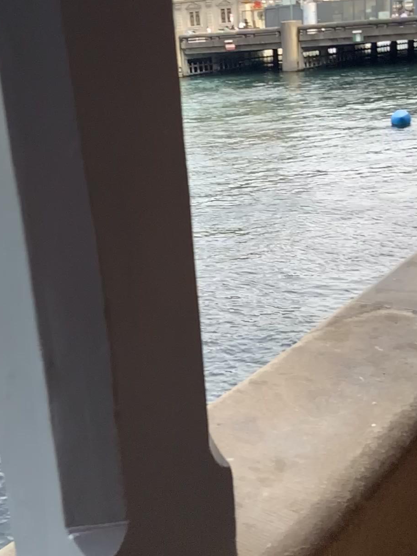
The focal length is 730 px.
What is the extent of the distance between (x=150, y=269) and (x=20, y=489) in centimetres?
34

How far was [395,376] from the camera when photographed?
166cm

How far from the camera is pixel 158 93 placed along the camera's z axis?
0.80 metres

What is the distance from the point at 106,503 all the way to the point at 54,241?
1.06ft

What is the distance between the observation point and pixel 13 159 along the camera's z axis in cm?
74

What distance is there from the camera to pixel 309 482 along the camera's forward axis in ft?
4.28

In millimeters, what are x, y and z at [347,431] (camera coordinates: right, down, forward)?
(274, 302, 1450)

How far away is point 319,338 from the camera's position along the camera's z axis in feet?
6.07

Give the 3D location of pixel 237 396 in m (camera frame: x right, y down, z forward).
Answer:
(0.06, 0.26, 1.62)

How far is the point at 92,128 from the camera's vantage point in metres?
0.75

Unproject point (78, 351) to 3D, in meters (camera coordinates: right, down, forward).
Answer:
(-0.14, 0.08, 0.81)

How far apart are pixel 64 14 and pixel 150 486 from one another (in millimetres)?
562

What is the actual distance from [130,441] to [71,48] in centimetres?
45

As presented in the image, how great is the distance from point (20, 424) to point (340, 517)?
624mm

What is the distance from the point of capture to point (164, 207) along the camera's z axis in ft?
2.79

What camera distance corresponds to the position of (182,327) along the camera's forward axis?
921 mm

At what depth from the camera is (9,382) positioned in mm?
875
